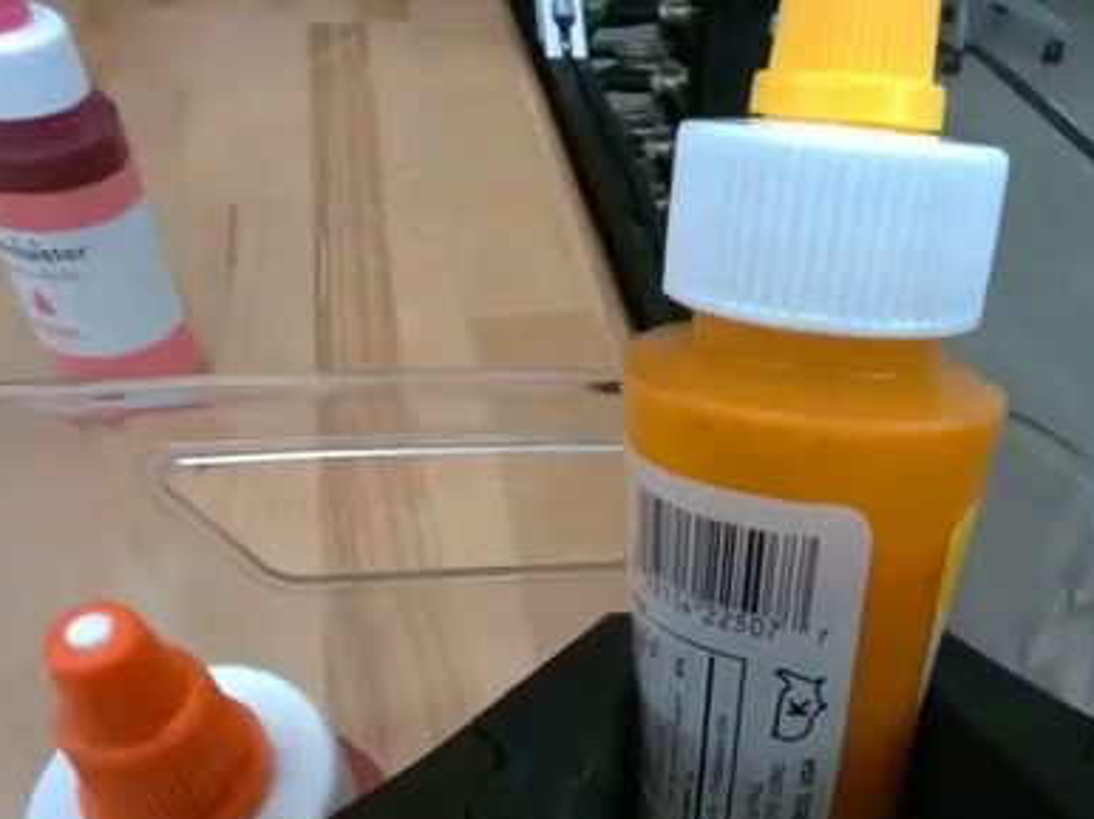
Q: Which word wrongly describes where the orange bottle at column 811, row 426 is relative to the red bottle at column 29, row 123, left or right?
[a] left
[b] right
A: a
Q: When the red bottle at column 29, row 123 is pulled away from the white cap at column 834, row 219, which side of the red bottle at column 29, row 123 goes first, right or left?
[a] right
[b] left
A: b
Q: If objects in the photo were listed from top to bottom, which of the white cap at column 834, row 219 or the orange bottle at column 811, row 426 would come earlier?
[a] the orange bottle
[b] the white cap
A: b
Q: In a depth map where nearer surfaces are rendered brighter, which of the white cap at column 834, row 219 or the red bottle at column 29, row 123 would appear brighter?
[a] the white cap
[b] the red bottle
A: a
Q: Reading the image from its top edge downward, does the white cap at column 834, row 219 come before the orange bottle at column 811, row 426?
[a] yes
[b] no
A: a
